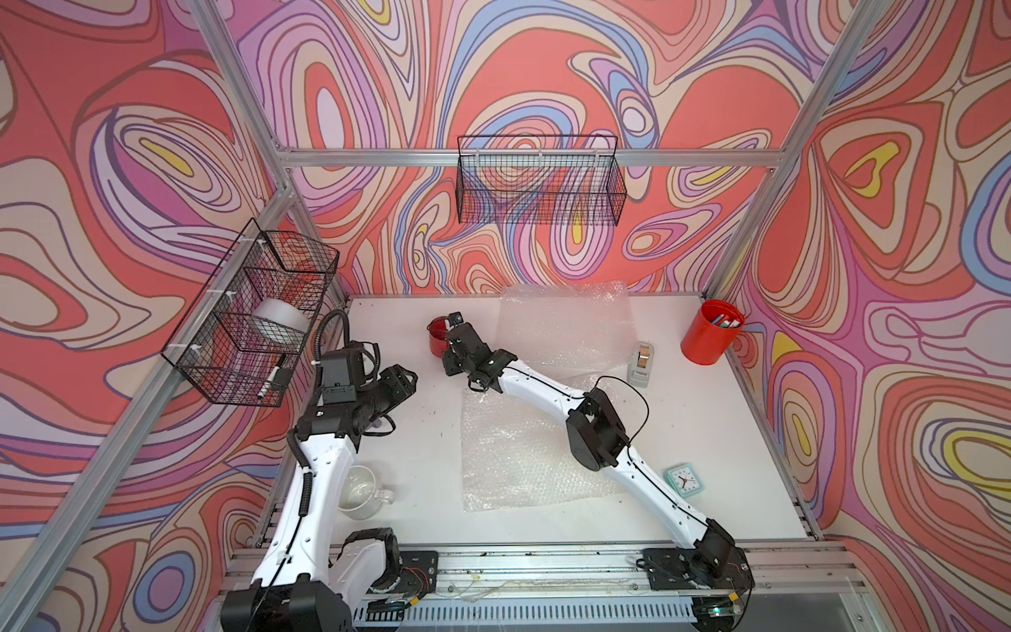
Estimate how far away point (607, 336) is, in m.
1.117
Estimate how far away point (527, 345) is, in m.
1.106
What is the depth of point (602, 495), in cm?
83.6
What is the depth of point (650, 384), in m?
1.023
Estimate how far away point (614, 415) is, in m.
0.693
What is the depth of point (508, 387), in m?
0.771
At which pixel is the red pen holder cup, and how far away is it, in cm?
(709, 338), 98.8 cm
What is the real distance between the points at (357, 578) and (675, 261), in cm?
112.2
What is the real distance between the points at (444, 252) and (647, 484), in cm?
81.6
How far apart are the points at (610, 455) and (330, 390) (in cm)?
47.3
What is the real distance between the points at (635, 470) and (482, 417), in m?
0.404
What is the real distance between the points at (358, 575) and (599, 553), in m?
0.471
